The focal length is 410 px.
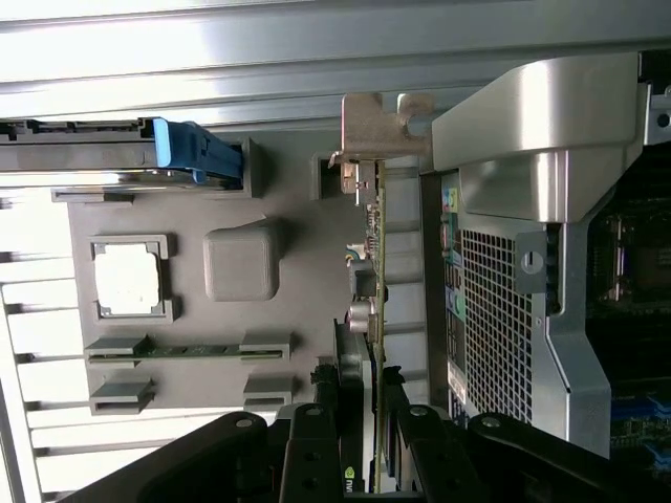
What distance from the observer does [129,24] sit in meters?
0.288

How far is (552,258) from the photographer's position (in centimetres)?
16.2

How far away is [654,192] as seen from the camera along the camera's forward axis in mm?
291

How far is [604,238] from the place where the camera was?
0.965ft

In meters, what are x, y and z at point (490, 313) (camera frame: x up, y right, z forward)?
(-0.031, 0.084, 0.222)

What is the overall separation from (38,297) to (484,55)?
1.246ft

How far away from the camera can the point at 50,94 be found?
29.4cm

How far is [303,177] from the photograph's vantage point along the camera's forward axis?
0.299m

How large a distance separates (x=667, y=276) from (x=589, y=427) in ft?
0.704

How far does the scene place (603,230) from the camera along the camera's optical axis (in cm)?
29.4

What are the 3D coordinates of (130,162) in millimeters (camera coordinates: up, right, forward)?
(34, -75, 150)

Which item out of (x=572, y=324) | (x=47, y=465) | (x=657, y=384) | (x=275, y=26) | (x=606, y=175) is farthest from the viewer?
(x=47, y=465)

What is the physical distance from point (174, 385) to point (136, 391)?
1.08 inches

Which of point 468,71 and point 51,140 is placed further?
point 468,71

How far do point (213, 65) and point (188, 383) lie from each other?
0.237 metres

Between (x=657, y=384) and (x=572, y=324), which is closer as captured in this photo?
(x=572, y=324)

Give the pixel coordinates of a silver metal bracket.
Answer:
[370, 132]

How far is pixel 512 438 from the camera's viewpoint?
0.302 ft
